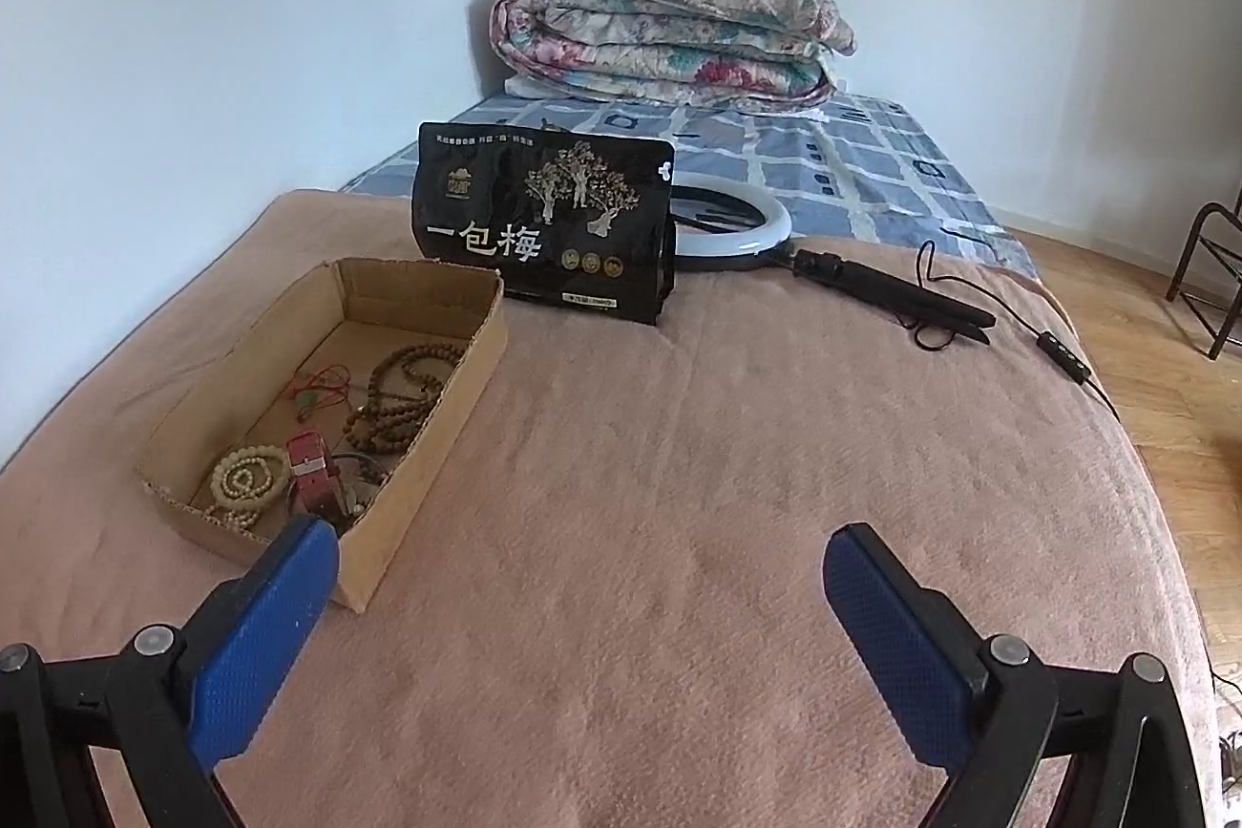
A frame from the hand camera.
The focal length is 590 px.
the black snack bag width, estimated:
146 millimetres
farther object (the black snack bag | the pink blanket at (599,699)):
the black snack bag
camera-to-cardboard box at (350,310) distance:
488 millimetres
